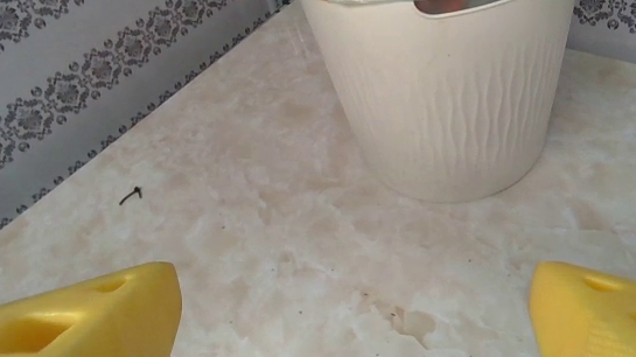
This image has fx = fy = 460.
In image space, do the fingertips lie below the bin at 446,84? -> Yes.
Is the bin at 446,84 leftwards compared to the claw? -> no
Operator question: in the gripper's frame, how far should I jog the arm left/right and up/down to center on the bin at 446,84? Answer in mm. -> It's 74 mm right and 67 mm down in the gripper's frame.
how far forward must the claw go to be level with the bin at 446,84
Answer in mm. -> About 267 mm along the axis.
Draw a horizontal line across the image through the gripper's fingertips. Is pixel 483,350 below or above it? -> In the image, pixel 483,350 is below the gripper's fingertips.
